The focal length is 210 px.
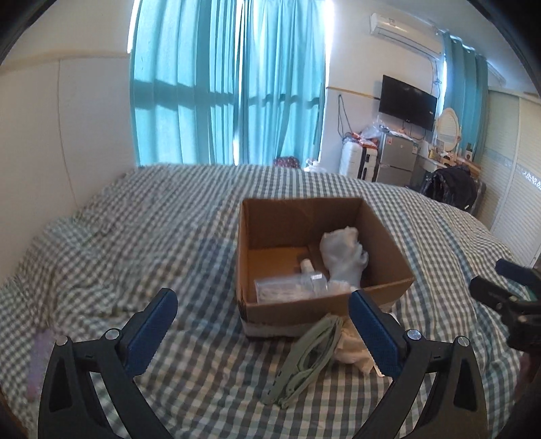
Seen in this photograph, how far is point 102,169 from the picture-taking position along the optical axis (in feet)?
1.628

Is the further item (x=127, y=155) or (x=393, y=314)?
(x=127, y=155)

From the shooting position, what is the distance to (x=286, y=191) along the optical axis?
53.4 centimetres

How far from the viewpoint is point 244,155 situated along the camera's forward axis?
206.5 cm

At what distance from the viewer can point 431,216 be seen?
1.522 ft

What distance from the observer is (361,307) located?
8.4 cm

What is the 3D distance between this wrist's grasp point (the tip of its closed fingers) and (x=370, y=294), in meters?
0.138

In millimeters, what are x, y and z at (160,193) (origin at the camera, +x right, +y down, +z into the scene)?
(-282, -104, 515)

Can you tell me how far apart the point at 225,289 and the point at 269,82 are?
2.117 metres

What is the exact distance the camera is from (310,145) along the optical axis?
6.806 ft

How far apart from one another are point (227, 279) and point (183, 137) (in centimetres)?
108.3

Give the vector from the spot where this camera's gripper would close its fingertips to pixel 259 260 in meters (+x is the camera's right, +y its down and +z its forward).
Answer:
(-0.006, 0.015, 0.228)

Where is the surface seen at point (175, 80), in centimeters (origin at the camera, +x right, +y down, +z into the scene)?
(-46.7, -80.4, 82.1)

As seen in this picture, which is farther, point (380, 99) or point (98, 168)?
point (380, 99)

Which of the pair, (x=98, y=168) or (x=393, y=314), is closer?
(x=393, y=314)

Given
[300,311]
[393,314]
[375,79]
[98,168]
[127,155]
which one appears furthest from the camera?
[375,79]

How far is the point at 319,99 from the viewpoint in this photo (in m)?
1.765

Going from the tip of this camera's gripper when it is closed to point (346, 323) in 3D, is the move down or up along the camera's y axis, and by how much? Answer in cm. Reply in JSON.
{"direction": "down", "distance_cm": 7.3}

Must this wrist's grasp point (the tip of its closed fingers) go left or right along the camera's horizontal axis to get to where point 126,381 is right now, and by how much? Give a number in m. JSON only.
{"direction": "left", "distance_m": 0.038}

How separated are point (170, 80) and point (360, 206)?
42.69 inches

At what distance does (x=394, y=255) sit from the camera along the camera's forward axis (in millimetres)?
243

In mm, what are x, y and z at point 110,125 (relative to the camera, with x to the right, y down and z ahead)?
(-508, -352, 485)

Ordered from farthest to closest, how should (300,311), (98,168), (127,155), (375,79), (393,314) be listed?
(375,79)
(127,155)
(98,168)
(393,314)
(300,311)

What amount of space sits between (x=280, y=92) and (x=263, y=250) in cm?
200.7

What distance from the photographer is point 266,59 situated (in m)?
1.551

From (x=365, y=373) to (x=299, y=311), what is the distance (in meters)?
0.133

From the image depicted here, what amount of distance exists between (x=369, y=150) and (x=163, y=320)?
6.251ft
